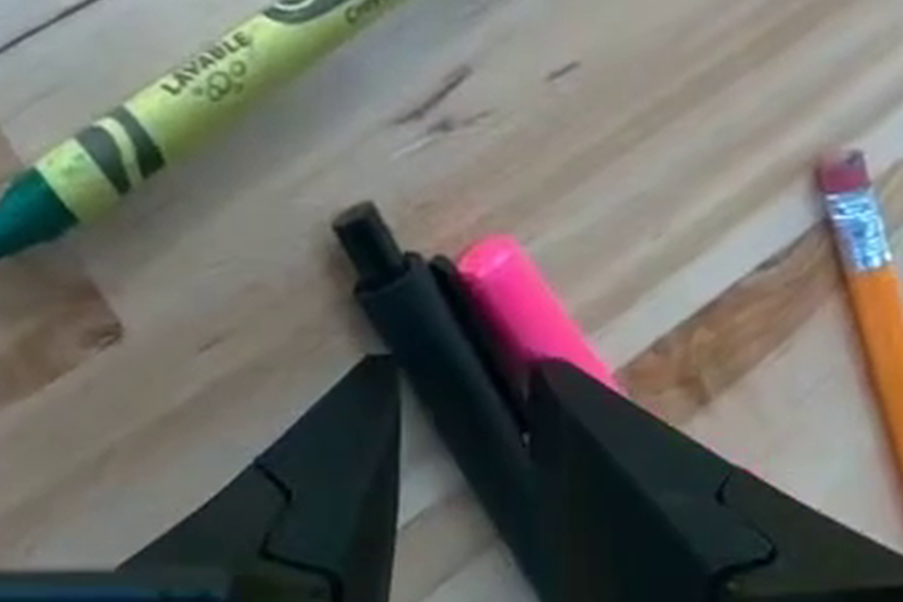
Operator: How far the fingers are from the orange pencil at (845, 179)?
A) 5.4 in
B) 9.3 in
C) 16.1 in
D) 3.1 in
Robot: D)
